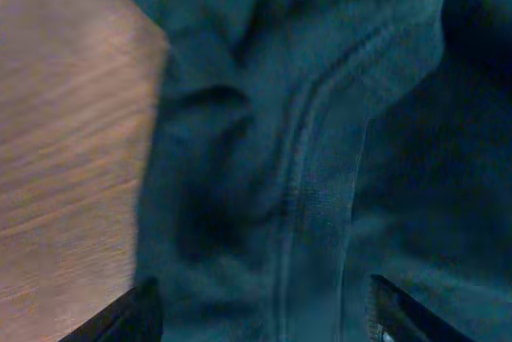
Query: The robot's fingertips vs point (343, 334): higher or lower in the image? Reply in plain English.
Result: In the image, the robot's fingertips appear higher than point (343, 334).
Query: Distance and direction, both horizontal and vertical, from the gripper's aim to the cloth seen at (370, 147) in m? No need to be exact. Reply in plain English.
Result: About 0.04 m right and 0.03 m up.
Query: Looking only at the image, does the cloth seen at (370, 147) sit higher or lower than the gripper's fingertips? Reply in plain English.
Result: The cloth seen at (370, 147) is higher in the image.
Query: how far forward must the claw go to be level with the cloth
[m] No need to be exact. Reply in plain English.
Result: Close to 0.04 m.
